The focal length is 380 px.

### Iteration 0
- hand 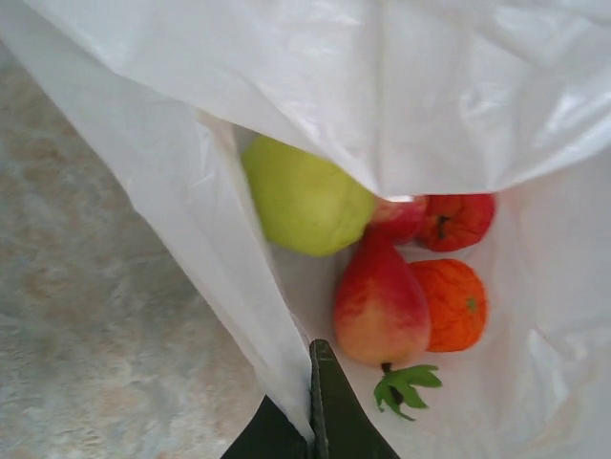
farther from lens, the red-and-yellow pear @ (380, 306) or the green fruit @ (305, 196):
The red-and-yellow pear.
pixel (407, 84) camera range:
15.5 centimeters.

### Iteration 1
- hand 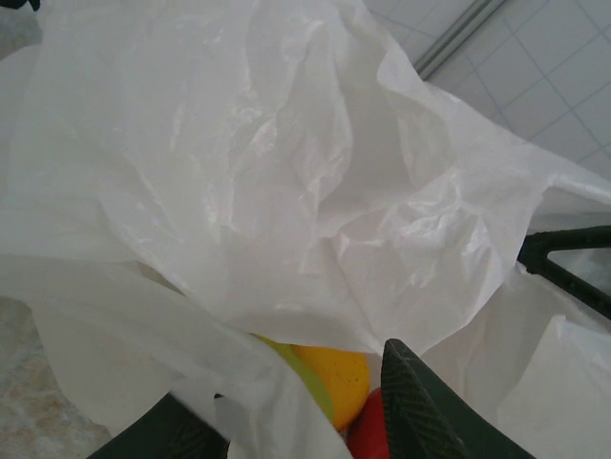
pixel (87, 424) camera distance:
23.1 centimeters.
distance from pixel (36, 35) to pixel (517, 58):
67.2 centimeters.
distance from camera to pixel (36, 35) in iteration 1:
34.6 centimeters.
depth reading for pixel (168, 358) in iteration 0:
15.2 centimeters.
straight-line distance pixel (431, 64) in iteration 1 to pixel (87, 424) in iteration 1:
74.5 centimeters.
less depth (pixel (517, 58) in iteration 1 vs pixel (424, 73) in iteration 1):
Pixel (517, 58) in iteration 1.
